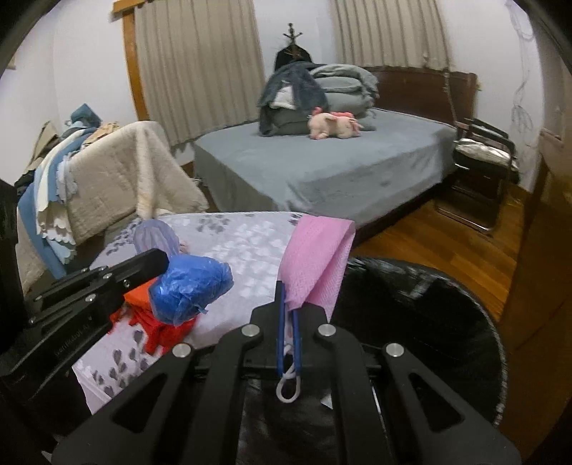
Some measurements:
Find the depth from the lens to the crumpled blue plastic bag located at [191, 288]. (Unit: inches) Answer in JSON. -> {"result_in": 5.4}
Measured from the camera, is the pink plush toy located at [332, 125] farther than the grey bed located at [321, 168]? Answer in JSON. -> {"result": true}
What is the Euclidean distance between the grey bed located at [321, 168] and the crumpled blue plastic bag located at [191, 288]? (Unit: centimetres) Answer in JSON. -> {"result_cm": 73.6}
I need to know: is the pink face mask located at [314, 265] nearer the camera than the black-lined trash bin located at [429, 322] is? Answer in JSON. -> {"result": true}
